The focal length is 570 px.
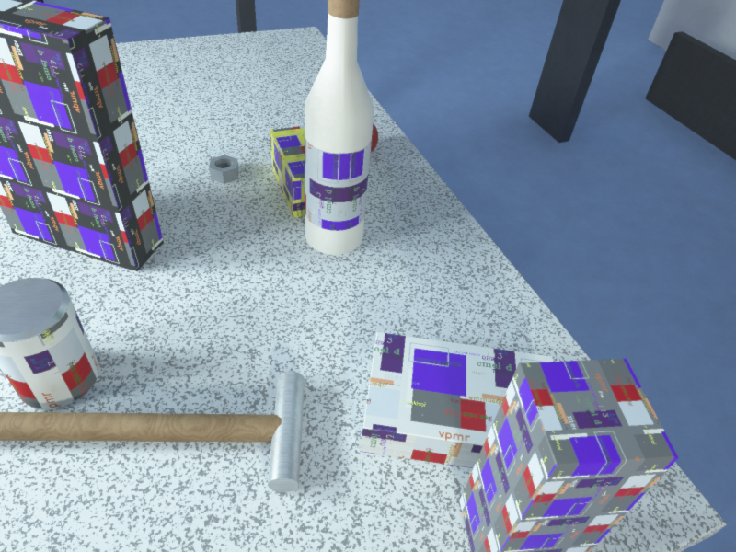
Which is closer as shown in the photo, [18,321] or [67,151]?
[18,321]

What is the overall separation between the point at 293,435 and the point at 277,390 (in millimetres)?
55

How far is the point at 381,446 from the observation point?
1.702ft

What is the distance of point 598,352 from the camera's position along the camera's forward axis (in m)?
1.553

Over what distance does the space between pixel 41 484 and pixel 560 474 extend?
43.0 cm

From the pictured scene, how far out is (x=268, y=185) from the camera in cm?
81.5

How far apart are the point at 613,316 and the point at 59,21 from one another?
1.557 meters

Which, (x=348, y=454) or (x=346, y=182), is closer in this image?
(x=348, y=454)

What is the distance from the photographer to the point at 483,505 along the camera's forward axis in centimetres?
43.8

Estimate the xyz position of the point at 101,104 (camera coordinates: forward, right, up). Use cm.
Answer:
(54.0, -25.4, 16.4)

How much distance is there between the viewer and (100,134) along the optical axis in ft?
1.806

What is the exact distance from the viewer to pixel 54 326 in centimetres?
48.0

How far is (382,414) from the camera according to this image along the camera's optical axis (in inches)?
20.11

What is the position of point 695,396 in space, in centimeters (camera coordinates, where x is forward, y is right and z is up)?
(147.3, 85.4, -31.2)

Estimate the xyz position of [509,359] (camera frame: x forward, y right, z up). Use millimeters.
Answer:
(566, 141, -83)

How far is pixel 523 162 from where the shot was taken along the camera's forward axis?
221.3 cm

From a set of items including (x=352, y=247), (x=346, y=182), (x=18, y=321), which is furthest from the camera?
(x=352, y=247)

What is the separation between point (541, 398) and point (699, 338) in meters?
1.534

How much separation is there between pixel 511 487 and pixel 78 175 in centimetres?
51.5

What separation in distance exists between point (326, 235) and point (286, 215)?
9.7 cm

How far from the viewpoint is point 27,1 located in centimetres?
53.1

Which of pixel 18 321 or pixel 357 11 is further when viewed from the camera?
pixel 357 11

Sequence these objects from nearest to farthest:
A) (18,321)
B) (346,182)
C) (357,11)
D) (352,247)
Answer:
(18,321)
(357,11)
(346,182)
(352,247)
